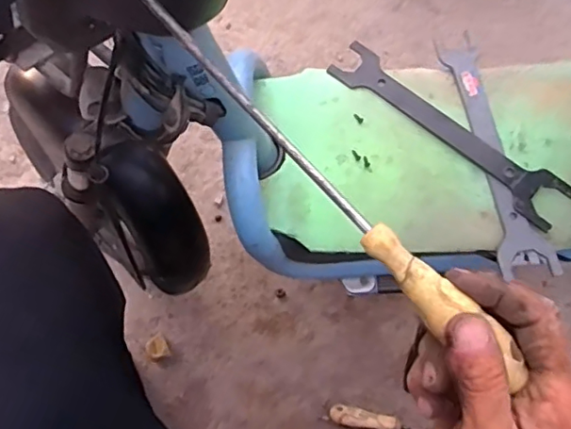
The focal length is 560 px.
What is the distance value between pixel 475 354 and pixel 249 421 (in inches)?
27.06

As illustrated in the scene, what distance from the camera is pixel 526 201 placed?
68.3cm

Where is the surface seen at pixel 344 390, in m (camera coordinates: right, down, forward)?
(0.095, 0.285, 0.912)

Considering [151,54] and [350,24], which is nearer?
[151,54]

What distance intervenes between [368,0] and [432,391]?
1.129 meters

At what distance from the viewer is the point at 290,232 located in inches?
26.66

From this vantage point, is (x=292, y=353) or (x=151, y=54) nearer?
(x=151, y=54)

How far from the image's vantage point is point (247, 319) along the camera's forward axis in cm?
96.2

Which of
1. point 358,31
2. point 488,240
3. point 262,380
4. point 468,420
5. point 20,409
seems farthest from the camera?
point 358,31

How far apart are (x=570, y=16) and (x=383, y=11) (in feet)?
1.315

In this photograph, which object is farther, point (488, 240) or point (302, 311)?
point (302, 311)

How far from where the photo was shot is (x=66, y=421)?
0.518 meters

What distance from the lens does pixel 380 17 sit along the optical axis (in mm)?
1235

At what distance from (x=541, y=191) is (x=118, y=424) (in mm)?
540

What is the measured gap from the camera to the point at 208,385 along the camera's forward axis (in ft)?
2.968

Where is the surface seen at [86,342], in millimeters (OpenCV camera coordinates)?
(-193, 124, 550)

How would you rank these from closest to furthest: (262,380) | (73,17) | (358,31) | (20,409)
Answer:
(73,17) < (20,409) < (262,380) < (358,31)

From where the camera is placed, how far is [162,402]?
0.904 meters

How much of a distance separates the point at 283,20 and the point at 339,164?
2.212 feet

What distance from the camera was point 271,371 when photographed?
3.014 feet

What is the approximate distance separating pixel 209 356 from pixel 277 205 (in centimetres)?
37.3

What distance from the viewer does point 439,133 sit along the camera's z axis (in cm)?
71.9

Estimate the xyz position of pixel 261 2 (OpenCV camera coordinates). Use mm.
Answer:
(-54, -480, 1275)
